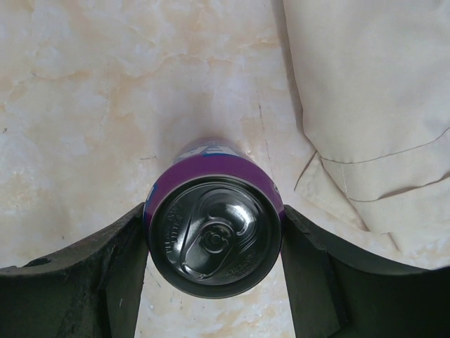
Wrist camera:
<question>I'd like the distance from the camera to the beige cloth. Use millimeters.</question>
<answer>181</answer>
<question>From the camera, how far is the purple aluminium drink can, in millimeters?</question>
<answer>111</answer>
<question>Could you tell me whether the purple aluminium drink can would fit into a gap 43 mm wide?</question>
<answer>No</answer>
